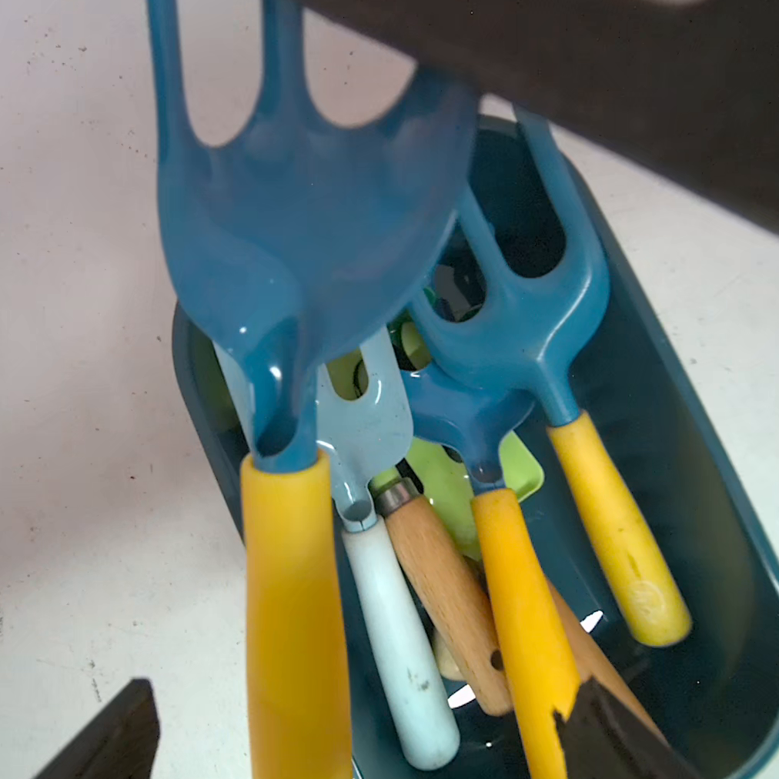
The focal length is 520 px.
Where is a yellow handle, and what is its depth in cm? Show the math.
Position in the image: (307, 767)
Opposite edges: (247, 673), (347, 668)
Apparent span = √((347 - 247)² + (673 - 668)²) = 100 px
Actual span ≈ 2.1 cm
Depth = focal length × actual span / apparent span = 520 × 2.1 / 100 = 10.9 cm
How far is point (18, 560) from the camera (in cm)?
24.1
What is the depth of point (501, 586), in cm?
18.1
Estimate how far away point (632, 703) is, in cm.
18.5
